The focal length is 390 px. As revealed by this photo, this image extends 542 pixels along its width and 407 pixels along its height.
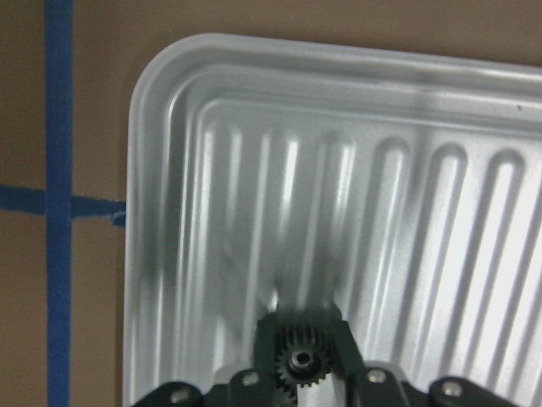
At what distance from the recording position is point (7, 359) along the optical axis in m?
0.166

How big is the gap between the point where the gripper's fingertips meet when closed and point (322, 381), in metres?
0.018

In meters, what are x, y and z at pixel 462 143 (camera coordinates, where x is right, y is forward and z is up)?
(0.067, 0.140, 0.021)

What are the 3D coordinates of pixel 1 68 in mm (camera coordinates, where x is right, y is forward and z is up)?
(-97, 140, 48)

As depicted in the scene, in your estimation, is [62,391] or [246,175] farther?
[62,391]

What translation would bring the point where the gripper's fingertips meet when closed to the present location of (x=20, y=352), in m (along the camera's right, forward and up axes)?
(-0.118, 0.005, -0.005)

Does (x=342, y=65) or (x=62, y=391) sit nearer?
(x=342, y=65)

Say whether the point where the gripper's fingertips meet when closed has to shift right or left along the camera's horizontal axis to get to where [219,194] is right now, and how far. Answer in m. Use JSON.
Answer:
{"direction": "left", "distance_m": 0.031}

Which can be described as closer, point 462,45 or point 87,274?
point 462,45

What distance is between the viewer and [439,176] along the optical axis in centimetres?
14.3

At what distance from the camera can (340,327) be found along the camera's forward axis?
0.489 feet

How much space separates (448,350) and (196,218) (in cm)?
11.3

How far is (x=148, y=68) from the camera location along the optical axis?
0.127m

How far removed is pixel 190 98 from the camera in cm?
13.9

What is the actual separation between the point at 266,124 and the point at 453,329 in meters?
0.108

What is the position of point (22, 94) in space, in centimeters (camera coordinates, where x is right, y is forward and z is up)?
(-9.1, 14.2, 3.9)

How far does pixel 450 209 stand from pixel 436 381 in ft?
0.206

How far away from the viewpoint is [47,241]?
0.505 ft

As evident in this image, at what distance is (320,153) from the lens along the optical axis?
5.60 inches

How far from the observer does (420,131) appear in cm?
13.9

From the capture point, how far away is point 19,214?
15.2 cm

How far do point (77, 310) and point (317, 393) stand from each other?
0.104 meters

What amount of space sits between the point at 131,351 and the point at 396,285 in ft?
0.357

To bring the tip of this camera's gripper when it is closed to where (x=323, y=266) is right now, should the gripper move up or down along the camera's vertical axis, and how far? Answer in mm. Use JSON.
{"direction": "up", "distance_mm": 33}

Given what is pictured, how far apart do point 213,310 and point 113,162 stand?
6.9 centimetres
